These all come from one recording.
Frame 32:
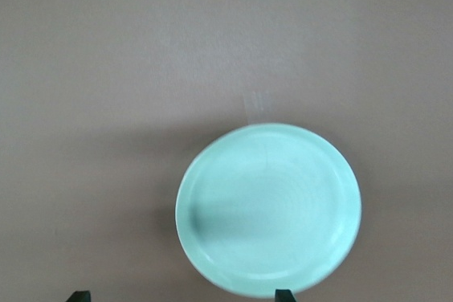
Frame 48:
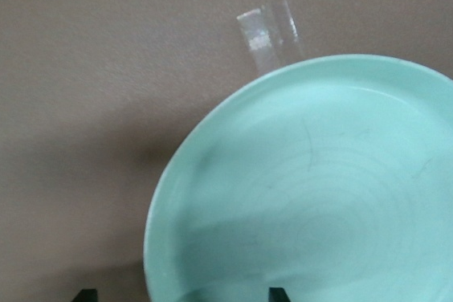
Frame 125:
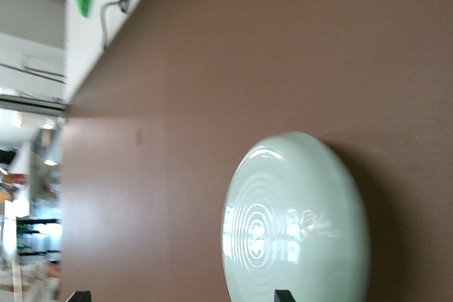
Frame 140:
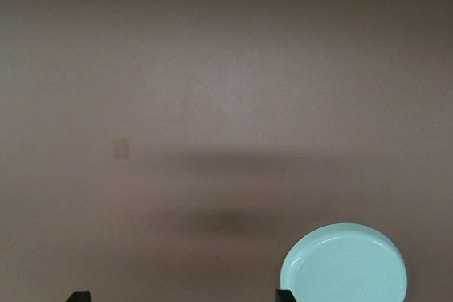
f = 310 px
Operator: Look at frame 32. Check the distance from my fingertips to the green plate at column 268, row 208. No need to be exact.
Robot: roughly 0.18 meters
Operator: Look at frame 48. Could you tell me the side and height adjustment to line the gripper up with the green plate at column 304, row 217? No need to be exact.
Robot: right 0.06 meters; up 0.04 meters
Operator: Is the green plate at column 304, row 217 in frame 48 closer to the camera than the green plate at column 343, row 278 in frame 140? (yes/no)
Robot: yes
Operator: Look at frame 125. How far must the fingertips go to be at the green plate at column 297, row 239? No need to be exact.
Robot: roughly 0.10 meters
